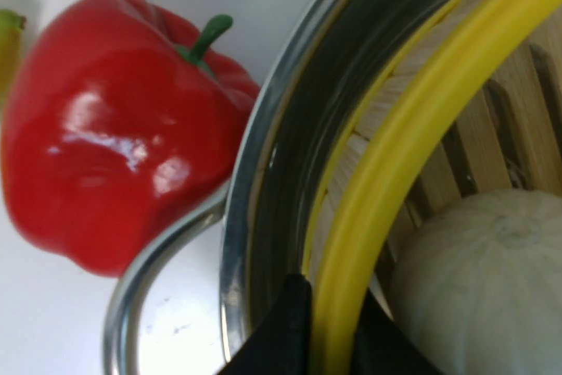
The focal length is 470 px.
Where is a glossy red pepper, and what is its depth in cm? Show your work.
Location: (109, 141)
Edges: (13, 86), (220, 185)
Span in pixels = sqrt((220 - 13)^2 + (185 - 86)^2) = 229 px
True span: about 6.5 cm
Depth = focal length * true span / span in pixels = 470 * 6.5 / 229 = 13.3 cm
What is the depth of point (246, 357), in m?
0.080
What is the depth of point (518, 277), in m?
0.111
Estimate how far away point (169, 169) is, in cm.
13.2
